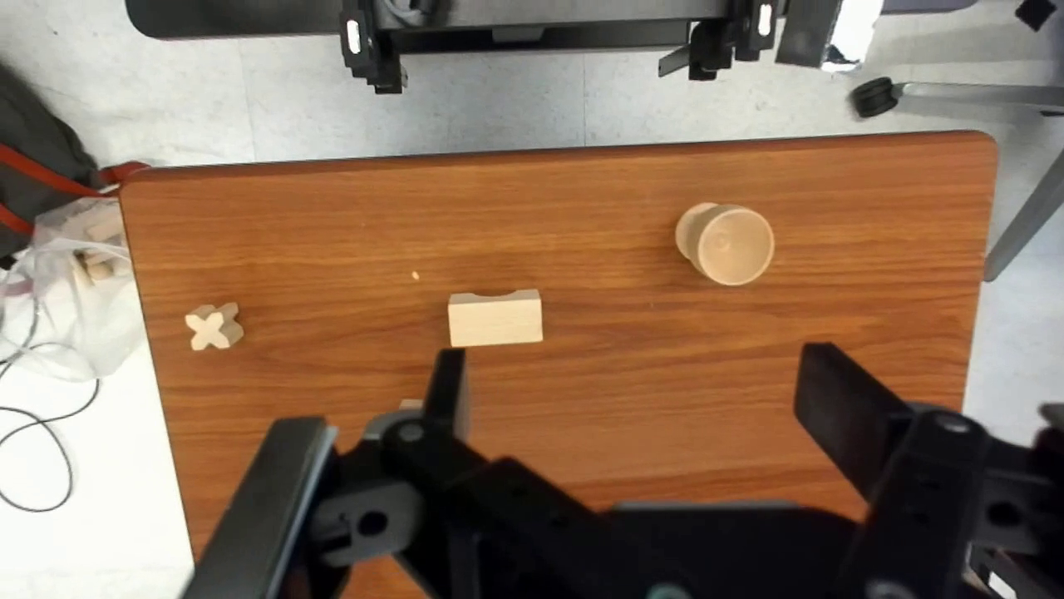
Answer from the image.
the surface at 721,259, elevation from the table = 5.7 cm
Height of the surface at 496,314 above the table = 3.1 cm
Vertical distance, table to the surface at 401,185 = 0.0 cm
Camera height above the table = 40.5 cm
